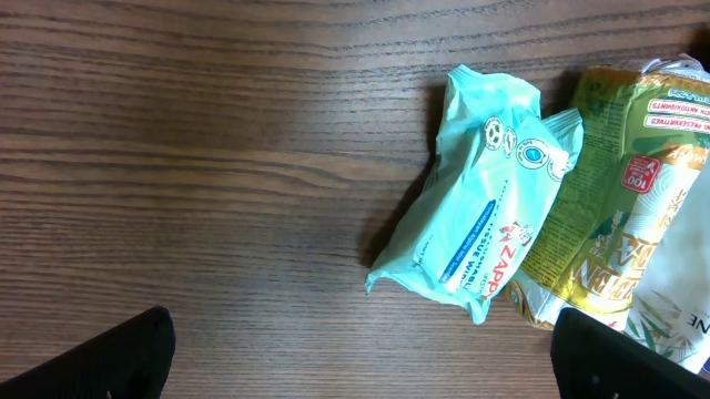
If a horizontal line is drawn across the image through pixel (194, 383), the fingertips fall above it.
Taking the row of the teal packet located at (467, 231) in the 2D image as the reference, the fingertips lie below it.
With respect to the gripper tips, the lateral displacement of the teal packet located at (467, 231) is 5.4 cm right.
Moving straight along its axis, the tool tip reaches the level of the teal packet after 7.8 cm.
